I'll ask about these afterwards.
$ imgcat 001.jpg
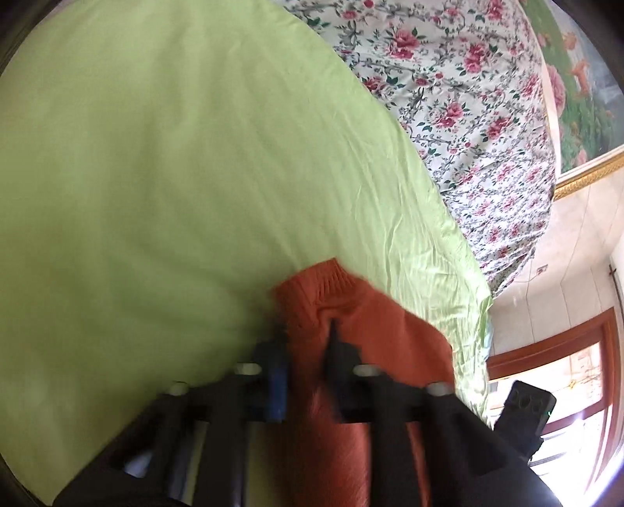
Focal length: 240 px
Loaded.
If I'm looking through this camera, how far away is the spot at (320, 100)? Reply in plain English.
19.3 cm or so.
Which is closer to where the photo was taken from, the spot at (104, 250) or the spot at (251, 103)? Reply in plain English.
The closer one is the spot at (104, 250).
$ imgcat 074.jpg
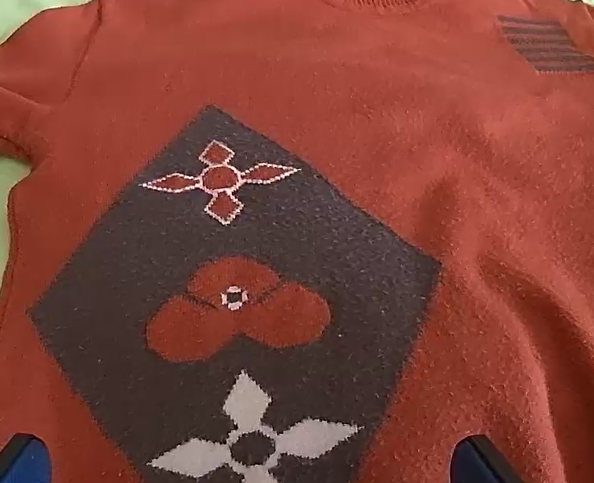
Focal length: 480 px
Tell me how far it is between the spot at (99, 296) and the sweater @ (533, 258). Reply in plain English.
Approximately 19.8 cm.
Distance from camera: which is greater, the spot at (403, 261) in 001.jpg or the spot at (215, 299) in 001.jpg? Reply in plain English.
Looks like the spot at (403, 261) in 001.jpg.
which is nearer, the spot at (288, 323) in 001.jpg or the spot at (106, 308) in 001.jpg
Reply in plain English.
That's the spot at (106, 308) in 001.jpg.
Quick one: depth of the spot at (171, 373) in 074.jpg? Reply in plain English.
It's about 17.0 cm away.
